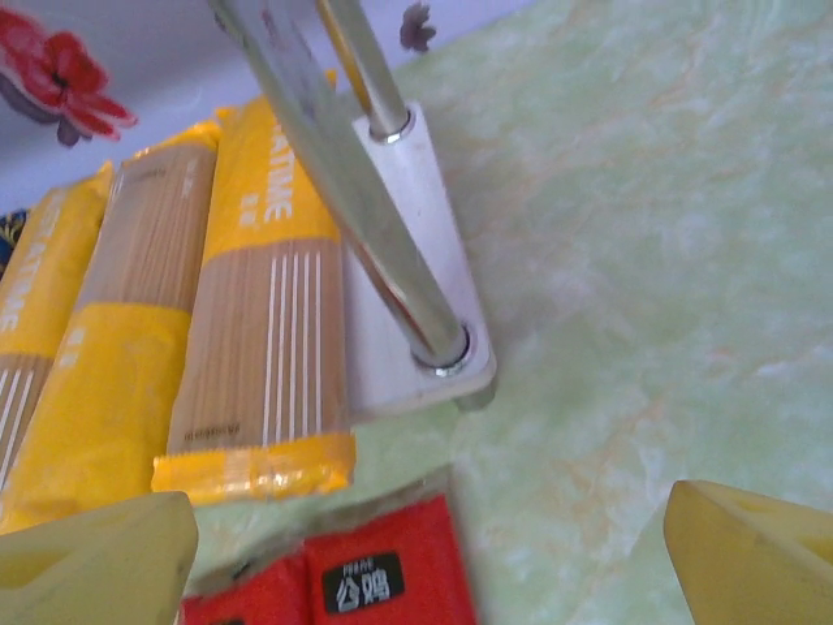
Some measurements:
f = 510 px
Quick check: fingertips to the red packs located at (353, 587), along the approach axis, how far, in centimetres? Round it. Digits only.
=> 9
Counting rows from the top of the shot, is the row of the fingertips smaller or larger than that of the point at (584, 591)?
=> smaller
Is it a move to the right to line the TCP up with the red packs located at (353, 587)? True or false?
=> false
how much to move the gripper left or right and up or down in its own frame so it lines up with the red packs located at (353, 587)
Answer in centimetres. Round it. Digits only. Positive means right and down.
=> (-3, 14)
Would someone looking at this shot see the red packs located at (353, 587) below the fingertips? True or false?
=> true
